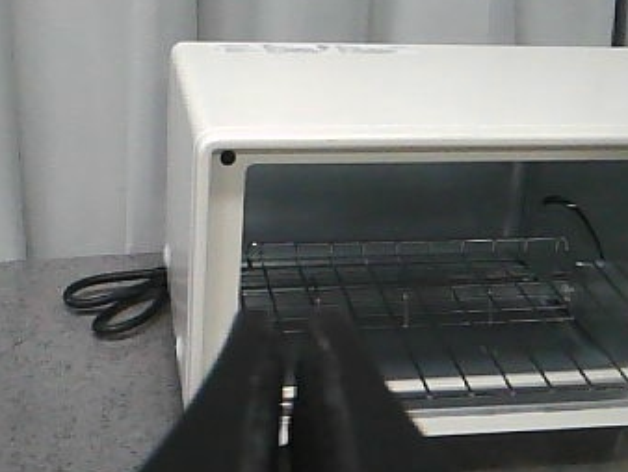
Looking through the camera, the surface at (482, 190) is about 72.6cm away.
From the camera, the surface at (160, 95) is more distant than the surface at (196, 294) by 22.0cm.
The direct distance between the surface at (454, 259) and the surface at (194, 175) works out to 30.9cm.
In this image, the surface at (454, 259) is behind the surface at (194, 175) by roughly 25.4cm.
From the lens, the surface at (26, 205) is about 74.3cm away.
